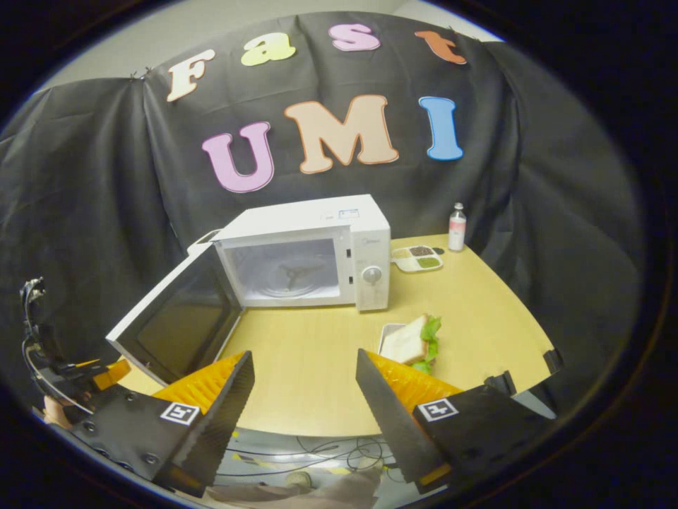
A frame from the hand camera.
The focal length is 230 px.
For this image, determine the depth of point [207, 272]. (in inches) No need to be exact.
about 18 inches
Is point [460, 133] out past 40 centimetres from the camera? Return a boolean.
true
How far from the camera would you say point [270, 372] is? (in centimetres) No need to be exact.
about 40 centimetres
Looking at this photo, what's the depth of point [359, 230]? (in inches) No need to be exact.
about 18 inches
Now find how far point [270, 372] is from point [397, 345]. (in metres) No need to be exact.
about 0.27 metres
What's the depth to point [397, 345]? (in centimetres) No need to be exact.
about 38 centimetres
